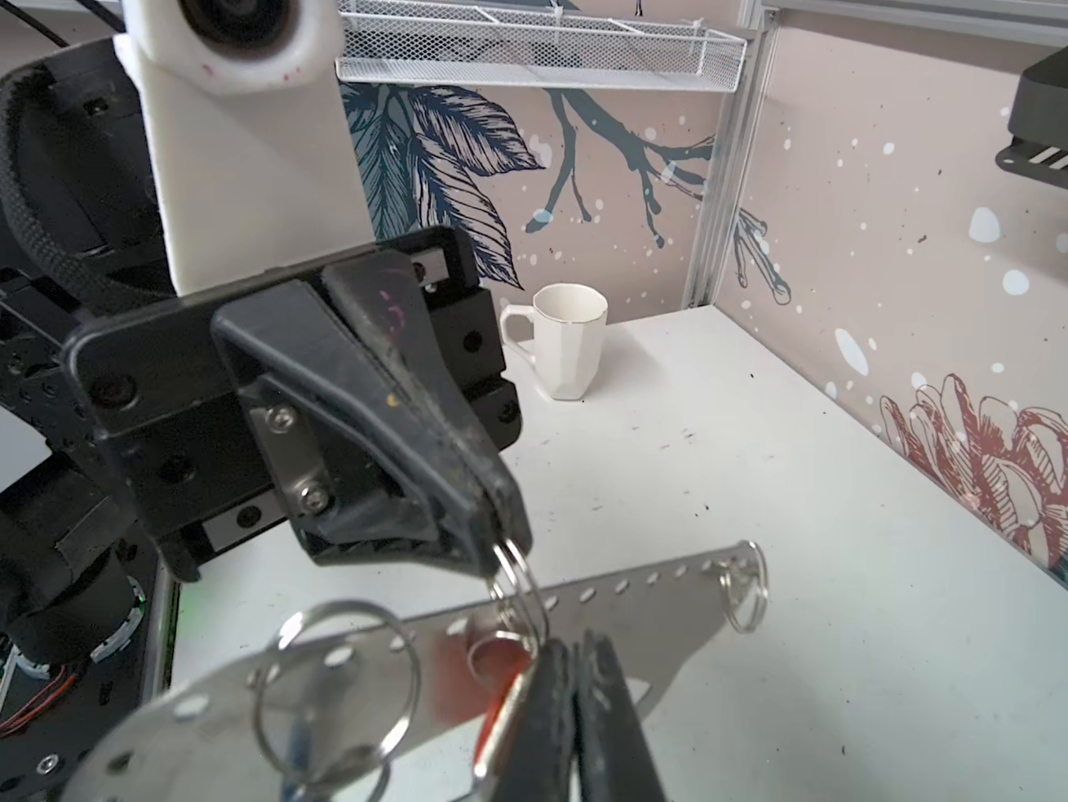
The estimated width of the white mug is 11.1 cm.
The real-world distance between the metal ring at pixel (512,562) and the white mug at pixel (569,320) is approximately 49.8 cm.
